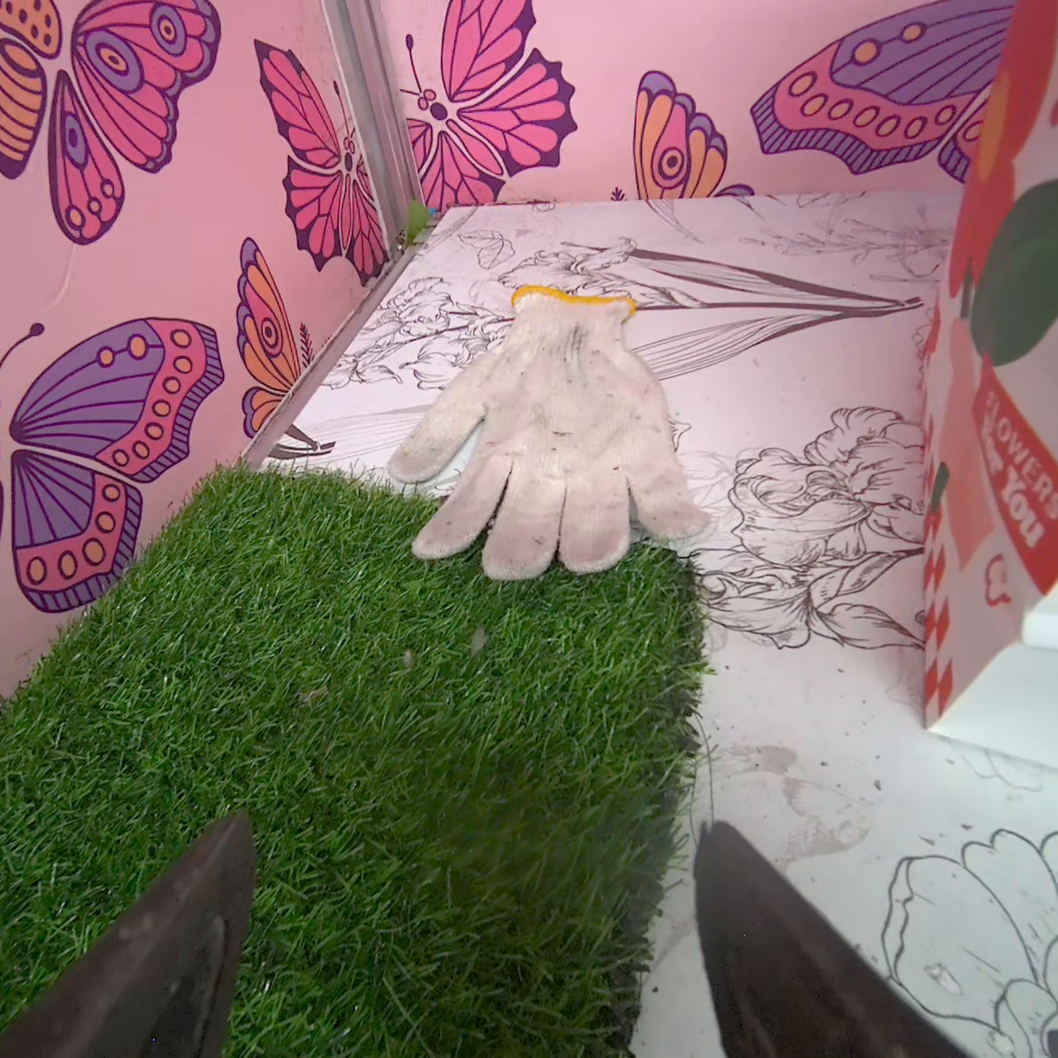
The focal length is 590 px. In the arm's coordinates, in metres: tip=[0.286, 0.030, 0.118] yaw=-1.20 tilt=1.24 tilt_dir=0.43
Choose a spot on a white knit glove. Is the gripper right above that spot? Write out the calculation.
White knit glove: at (558, 448)
Spot straight below the gripper: (526, 976)
Gap right in the picture ≈ 0.031 m
Gap up in the picture ≈ 0.201 m
Picture right, in the arm's axes = (cos(yaw), sin(yaw)) = (cos(-1.20), sin(-1.20)) = (0.362, -0.932)
Picture up, in the arm's axes = (-sin(yaw), cos(yaw)) = (0.932, 0.362)
Move = gap right × picture right + gap up × picture up = 0.031 × (0.362, -0.932) + 0.201 × (0.932, 0.362) = (0.199, 0.044) m
Goal = tip + move = (0.286, 0.030) + (0.199, 0.044) = (0.485, 0.074) m
Length of the move = √(0.199² + 0.044²) = 0.204 m
Lined up (within 0.02 m)? 0.204 ≥ 0.02, so no
